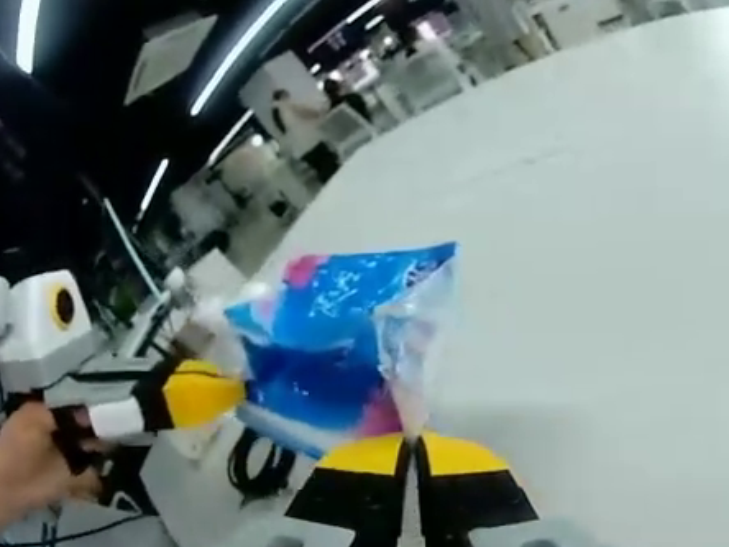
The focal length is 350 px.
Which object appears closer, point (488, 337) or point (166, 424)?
point (166, 424)

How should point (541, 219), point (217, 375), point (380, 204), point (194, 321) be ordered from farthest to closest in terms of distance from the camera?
point (380, 204) > point (194, 321) > point (541, 219) > point (217, 375)

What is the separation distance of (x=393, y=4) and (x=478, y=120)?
2837 mm

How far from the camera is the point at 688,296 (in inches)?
5.76

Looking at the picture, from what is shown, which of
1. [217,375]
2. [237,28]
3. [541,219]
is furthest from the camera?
[237,28]

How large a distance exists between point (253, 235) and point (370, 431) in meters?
4.997

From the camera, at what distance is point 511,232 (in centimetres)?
31.7

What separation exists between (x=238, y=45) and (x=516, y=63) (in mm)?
3244

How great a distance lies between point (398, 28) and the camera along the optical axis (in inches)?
102.79

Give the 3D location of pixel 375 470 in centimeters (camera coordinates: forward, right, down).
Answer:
(8.2, 0.2, 5.2)

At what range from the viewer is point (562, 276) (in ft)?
0.779

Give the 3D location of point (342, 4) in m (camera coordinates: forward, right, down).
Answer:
(3.787, -0.437, -3.754)

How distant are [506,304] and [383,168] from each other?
0.602m

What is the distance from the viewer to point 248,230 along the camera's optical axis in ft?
16.051

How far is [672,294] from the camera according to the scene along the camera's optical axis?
0.157 metres

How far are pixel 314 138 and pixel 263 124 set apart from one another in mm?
1758

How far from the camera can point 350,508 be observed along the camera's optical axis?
6.4 cm

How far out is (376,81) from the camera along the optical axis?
3188 mm

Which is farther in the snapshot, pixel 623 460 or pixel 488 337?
pixel 488 337

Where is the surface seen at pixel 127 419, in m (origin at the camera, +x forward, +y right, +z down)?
(0.145, -0.132, 0.078)

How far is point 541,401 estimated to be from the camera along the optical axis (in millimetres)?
182

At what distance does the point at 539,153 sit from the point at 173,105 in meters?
4.837

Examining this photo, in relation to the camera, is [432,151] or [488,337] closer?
[488,337]
